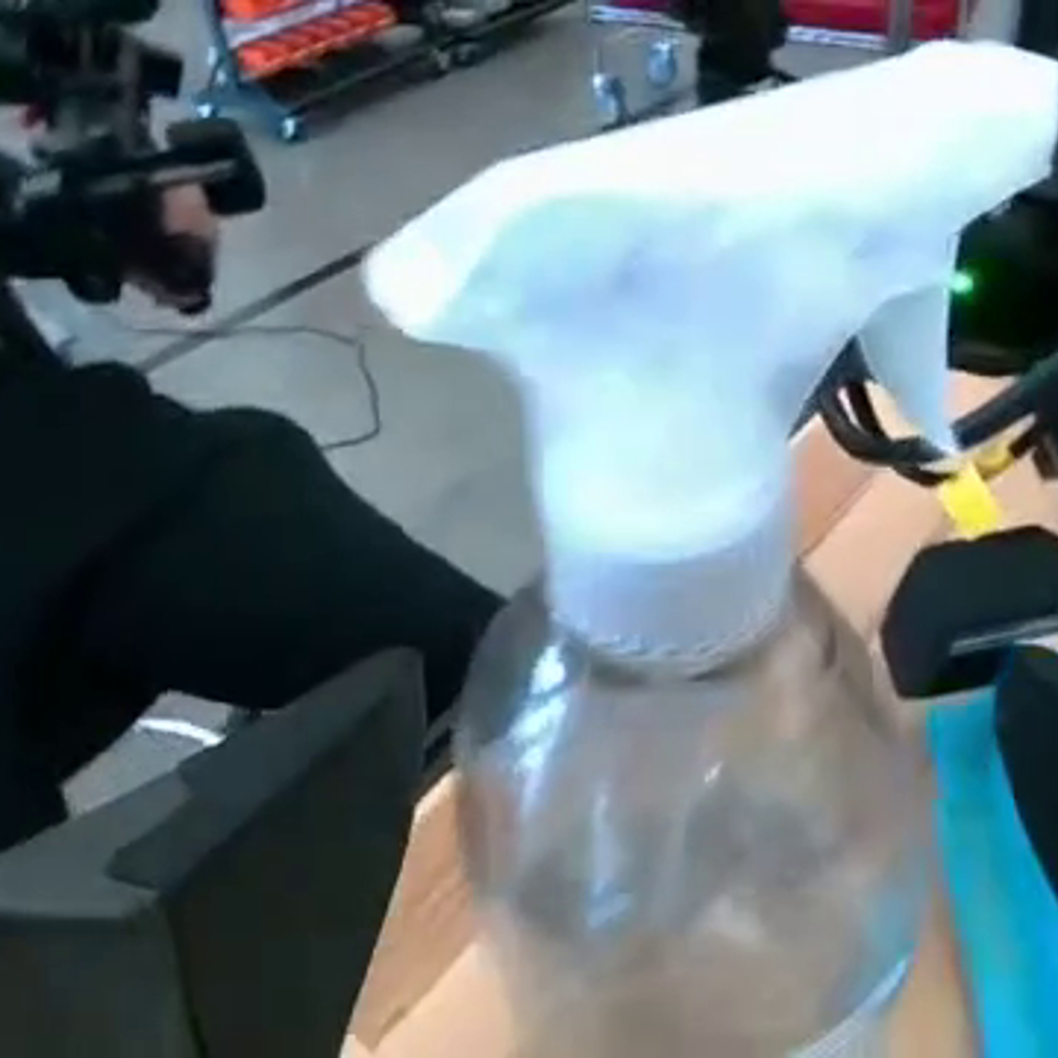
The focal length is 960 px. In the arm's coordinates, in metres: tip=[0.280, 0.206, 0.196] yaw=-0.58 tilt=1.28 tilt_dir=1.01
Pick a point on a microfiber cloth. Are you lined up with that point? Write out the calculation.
Microfiber cloth: pixel (1021, 953)
Where the gripper would land if lowered vertically: (724, 704)
Offset right in the picture: about 0.093 m
Offset up in the picture: about 0.073 m (measured in the arm's xy plane; from this camera angle, the point appears below the landing spot)
Picture right, in the arm's axes = (cos(yaw), sin(yaw)) = (cos(-0.58), sin(-0.58)) = (0.836, -0.548)
Picture up, in the arm's axes = (-sin(yaw), cos(yaw)) = (0.548, 0.836)
Move = offset right * picture right + offset up * picture up = 0.093 * (0.836, -0.548) + 0.073 * (0.548, 0.836) = (0.118, 0.010) m
Goal = tip + move = (0.280, 0.206) + (0.118, 0.010) = (0.398, 0.216) m
Distance to move = sqrt(0.118^2 + 0.010^2) = 0.118 m
Lined up (within 0.02 m)? 0.118 >= 0.02, so no
